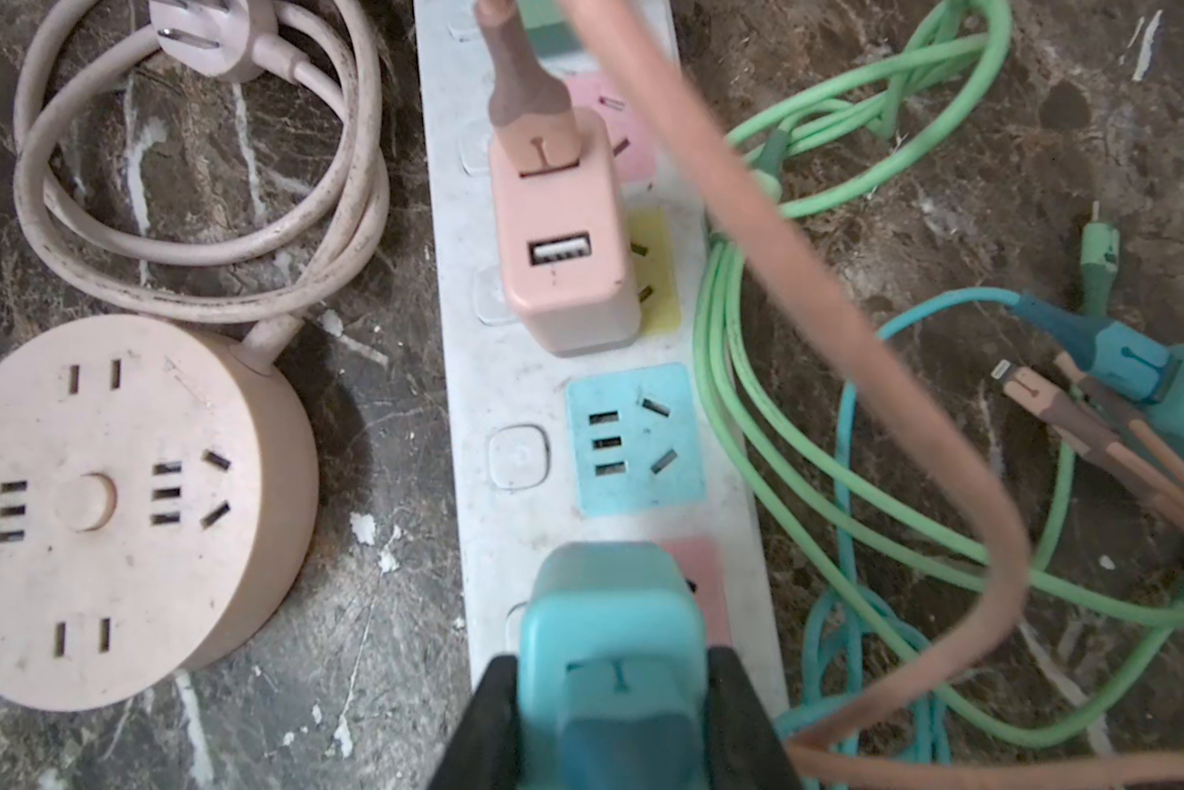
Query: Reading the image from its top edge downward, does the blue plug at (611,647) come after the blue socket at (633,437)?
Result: yes
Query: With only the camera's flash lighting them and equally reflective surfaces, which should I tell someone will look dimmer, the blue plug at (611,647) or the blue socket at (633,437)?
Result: the blue socket
